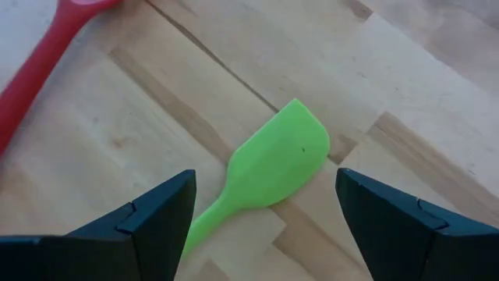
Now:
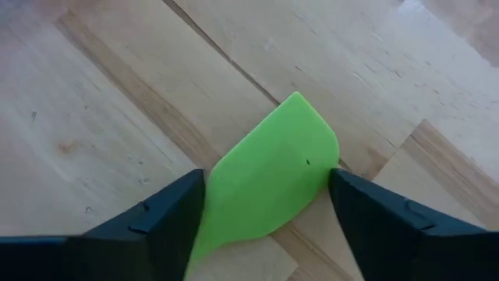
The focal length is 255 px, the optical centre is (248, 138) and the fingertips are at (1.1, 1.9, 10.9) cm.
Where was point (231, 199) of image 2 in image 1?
[245, 177]
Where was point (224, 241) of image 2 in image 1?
[239, 207]
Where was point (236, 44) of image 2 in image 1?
[237, 61]
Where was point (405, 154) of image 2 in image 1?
[371, 138]
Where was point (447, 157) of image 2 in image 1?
[404, 139]
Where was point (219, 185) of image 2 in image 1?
[234, 168]
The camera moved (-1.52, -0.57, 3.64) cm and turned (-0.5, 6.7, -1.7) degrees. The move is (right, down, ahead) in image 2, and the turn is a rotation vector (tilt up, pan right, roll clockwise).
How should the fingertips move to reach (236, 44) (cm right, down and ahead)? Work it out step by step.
Match in image 1: (237, 61)
Lens distortion: small
With the camera's turn undone = (237, 61) rotated by (0.5, -6.7, 1.7) degrees = (209, 57)
Disparity in x = 209 - 236 = -27 px
Pixels from centre = 209 - 248 = -39 px
Depth = (focal length * move right - pixels from centre * move ahead) / disparity = (255 * (-1.52) - (-39) * 3.64) / (-27) = (-387.6 - (-141.96)) / (-27) = -245.64 / (-27) = 9.1 cm
Right of the camera = (x - centre x) * depth / focal length = (236 - 248) * 9.1 / 255 = -0.4 cm
Down from the camera = (y - centre y) * depth / focal length = (44 - 138) * 9.1 / 255 = -3.4 cm
Offset = (right, down, depth) - fingertips = (-0.4, -3.4, 9.1) - (1.1, 1.9, 10.9) = (-1.5, -5.3, -1.8) cm
Between the fingers? no
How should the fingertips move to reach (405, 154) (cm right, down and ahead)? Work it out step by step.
Match in image 1: (371, 138)
Lens distortion: small
With the camera's turn undone = (371, 138) rotated by (0.5, -6.7, 1.7) degrees = (336, 139)
Disparity in x = 336 - 405 = -69 px
Pixels from centre = 336 - 248 = 88 px
Depth = (focal length * move right - pixels from centre * move ahead) / disparity = (255 * (-1.52) - 88 * 3.64) / (-69) = (-387.6 - 320.32) / (-69) = -707.92 / (-69) = 10.3 cm
Right of the camera = (x - centre x) * depth / focal length = (405 - 248) * 10.3 / 255 = 6.3 cm
Down from the camera = (y - centre y) * depth / focal length = (154 - 138) * 10.3 / 255 = 0.6 cm
Offset = (right, down, depth) - fingertips = (6.3, 0.6, 10.3) - (1.1, 1.9, 10.9) = (5.2, -1.3, -0.6) cm
Between the fingers? no
